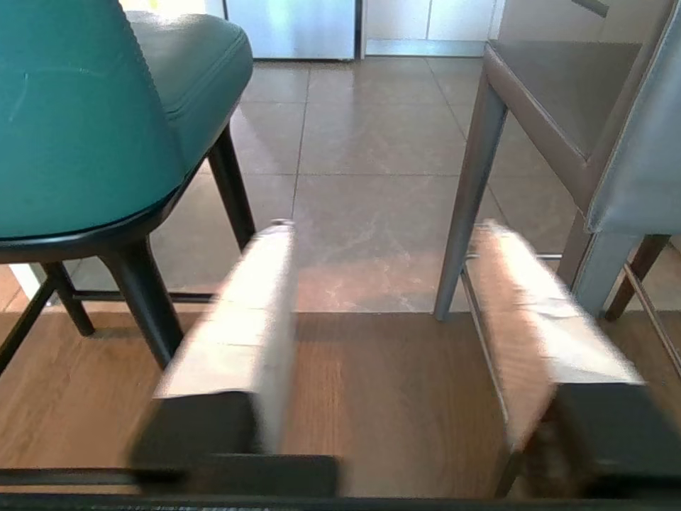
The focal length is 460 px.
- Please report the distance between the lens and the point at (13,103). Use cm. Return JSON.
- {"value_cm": 26}
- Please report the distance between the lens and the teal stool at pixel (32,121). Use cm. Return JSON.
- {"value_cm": 27}
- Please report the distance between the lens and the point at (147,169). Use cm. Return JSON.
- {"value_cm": 33}
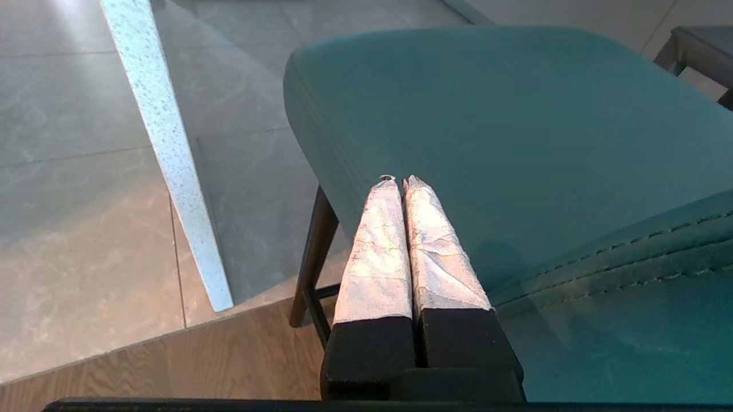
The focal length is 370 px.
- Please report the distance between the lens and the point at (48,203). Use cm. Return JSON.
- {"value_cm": 92}
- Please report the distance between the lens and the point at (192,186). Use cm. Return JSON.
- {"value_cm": 53}
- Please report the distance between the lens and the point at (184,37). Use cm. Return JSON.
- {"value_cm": 154}
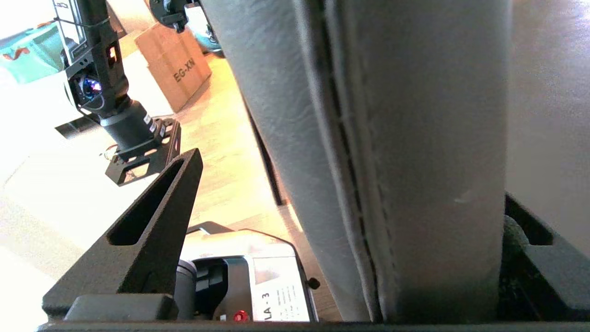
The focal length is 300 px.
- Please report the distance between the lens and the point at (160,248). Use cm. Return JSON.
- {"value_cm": 8}
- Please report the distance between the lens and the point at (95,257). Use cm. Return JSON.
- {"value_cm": 7}
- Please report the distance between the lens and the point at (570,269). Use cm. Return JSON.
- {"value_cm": 7}
